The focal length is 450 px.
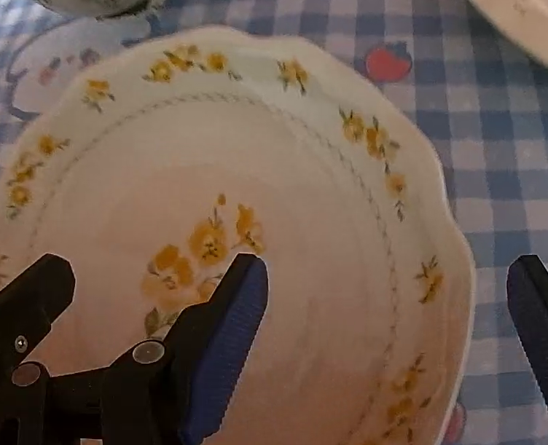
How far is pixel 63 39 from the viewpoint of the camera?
0.855ft

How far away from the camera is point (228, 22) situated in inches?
8.97

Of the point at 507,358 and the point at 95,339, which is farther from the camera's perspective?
the point at 95,339

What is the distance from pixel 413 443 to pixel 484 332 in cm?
6.1

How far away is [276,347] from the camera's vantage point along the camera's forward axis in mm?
169

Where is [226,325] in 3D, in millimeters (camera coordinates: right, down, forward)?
(-11, 22, 94)

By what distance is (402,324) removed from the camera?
0.15 meters

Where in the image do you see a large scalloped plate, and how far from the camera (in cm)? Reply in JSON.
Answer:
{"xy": [316, 174], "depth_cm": 17.5}

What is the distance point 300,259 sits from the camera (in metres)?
0.17

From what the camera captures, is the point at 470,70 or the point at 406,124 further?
the point at 470,70

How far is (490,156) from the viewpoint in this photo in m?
0.17

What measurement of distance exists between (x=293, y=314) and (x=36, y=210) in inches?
5.17

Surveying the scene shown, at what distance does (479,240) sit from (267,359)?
0.10m

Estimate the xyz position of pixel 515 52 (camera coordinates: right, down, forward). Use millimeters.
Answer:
(116, -82, 184)

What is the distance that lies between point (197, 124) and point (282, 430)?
0.13 metres

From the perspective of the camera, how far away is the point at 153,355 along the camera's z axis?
8.4 centimetres

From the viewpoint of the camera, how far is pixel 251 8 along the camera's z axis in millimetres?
227
